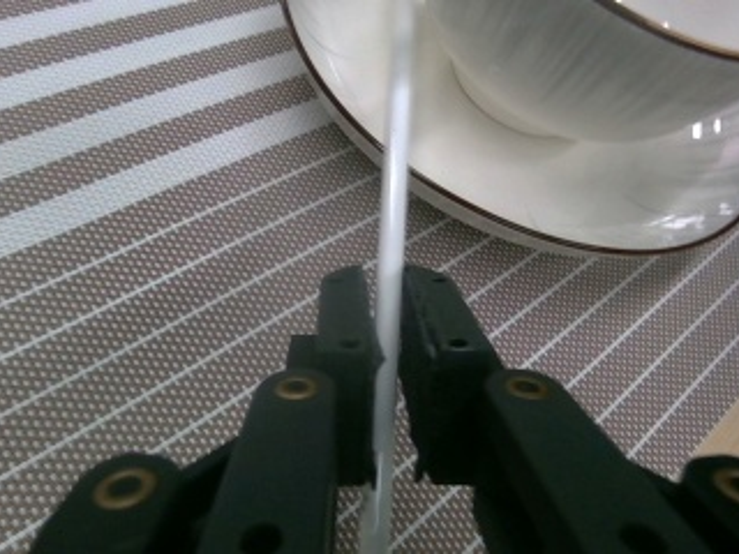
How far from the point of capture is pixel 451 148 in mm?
173

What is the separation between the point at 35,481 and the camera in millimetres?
105

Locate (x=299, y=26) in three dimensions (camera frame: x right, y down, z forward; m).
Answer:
(-0.021, -0.074, 0.147)

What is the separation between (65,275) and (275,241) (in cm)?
5.7

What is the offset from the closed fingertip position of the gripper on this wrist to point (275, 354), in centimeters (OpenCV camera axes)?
(-2.7, 1.3, 1.9)

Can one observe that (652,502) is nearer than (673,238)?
Yes

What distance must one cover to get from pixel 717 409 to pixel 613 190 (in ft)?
0.26

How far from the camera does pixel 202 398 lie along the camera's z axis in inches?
4.84

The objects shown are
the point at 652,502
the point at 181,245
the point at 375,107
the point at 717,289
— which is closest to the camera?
the point at 652,502

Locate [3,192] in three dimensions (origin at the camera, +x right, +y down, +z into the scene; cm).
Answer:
(-9.9, -2.3, 12.9)

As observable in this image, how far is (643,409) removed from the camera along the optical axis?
0.16 meters

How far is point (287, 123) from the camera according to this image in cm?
16.7

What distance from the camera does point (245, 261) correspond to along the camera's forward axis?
14.2 centimetres

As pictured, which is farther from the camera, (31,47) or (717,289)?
(717,289)

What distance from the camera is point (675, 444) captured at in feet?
0.52

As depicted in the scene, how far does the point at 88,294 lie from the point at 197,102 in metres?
0.07

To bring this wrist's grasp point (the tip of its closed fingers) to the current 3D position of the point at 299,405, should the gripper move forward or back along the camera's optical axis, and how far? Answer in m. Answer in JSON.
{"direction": "back", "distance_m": 0.047}

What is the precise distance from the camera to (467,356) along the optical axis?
77 mm

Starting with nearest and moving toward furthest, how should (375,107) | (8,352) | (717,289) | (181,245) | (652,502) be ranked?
(652,502) → (8,352) → (181,245) → (375,107) → (717,289)

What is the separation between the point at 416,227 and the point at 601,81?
2.55 inches

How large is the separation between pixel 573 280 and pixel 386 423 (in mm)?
105

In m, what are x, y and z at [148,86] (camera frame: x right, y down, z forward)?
(-0.071, -0.061, 0.156)

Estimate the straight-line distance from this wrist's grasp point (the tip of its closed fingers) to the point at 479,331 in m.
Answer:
0.04

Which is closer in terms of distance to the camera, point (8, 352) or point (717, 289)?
point (8, 352)

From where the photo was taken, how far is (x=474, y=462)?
8.1 cm

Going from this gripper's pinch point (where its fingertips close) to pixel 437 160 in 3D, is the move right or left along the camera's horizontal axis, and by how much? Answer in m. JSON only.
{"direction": "right", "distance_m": 0.021}

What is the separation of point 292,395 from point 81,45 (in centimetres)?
15.0
